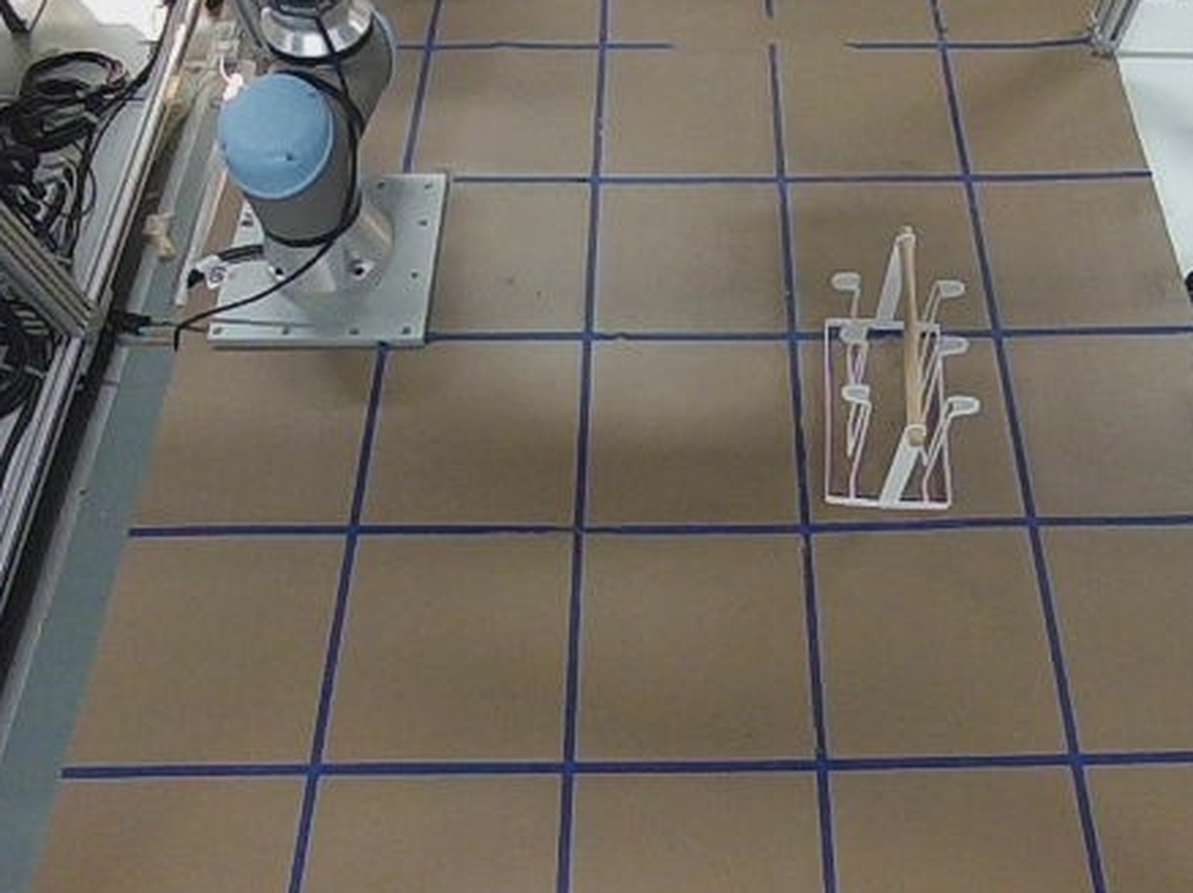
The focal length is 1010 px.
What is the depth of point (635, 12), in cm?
145.3
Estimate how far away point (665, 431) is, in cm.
112.3
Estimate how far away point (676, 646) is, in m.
1.001
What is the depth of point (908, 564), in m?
1.038
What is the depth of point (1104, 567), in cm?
103.6
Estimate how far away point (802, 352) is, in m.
1.167
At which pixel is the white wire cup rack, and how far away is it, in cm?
(883, 371), 114.6 cm
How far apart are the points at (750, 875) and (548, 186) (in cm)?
83.2
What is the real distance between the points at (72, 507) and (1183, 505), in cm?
193.3
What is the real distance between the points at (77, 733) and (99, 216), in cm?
149.8
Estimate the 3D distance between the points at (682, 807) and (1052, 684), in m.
0.377
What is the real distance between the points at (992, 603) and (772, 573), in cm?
22.5
